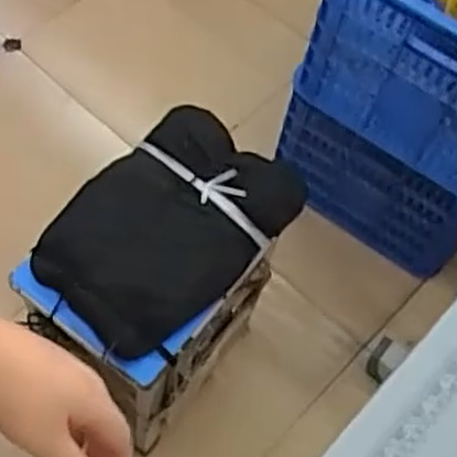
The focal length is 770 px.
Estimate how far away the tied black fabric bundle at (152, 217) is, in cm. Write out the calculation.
Edges: (97, 340), (279, 159)
True size ~ 33.0 cm
Apparent size = sqrt((279 - 97)**2 + (340 - 159)**2) = 257 px
Distance from the camera = focal length * true size / apparent size = 770 * 33.0 / 257 = 98.9 cm
